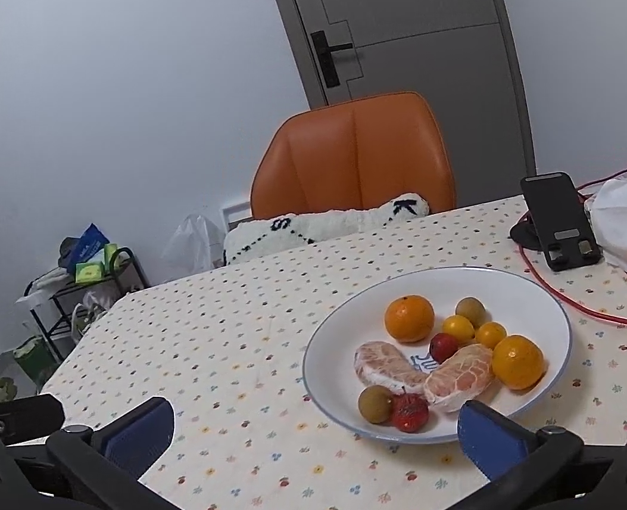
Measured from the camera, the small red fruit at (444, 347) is 32.7 cm away.
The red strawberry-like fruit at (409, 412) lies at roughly 27.4 cm from the camera.
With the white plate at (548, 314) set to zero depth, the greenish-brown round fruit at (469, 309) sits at 4.9 cm.
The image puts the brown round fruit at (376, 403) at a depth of 28.8 cm.
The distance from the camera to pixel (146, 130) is 178.7 cm.
